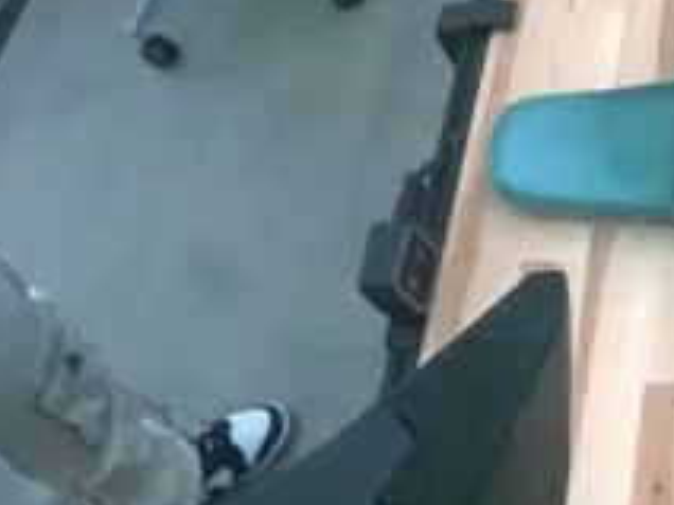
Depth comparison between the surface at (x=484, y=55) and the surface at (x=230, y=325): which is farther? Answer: The surface at (x=230, y=325)
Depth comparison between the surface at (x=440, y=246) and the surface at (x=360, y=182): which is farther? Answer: The surface at (x=360, y=182)
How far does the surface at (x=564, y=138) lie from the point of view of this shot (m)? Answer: 0.64 m
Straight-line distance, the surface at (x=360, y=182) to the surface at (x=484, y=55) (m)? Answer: 1.12 m
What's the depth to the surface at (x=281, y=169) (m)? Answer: 1.95 m
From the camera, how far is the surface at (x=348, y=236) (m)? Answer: 1.82 m
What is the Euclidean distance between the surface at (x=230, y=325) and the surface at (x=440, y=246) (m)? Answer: 1.19 m
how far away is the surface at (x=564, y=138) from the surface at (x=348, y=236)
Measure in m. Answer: 1.18 m
